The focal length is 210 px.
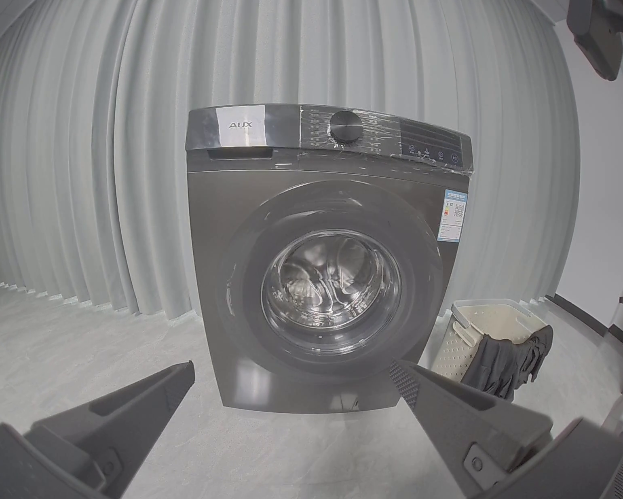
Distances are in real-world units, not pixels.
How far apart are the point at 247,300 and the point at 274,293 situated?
0.065m

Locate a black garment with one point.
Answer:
(506, 361)

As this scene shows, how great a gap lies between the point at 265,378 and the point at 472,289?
1.298 meters

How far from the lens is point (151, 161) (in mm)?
736

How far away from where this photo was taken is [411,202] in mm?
395

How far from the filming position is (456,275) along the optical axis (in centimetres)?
108.1

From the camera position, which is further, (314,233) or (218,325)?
(218,325)

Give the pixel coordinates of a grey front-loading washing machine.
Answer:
(321, 256)

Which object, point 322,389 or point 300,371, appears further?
point 322,389

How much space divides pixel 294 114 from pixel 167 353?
3.264 ft

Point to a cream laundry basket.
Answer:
(485, 329)

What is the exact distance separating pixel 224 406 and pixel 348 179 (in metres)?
0.760

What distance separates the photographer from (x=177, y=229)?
2.956ft

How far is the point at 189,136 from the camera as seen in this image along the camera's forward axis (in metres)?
0.319

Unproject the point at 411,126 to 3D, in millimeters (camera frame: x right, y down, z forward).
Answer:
(195, -235, 356)

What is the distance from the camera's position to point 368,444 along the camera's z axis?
480 millimetres

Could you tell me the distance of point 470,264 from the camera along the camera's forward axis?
1120 mm

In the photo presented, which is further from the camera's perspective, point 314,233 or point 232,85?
point 232,85

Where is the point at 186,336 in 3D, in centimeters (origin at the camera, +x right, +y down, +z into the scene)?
(-59.2, 41.8, 85.4)

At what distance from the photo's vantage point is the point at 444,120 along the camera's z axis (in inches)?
33.81
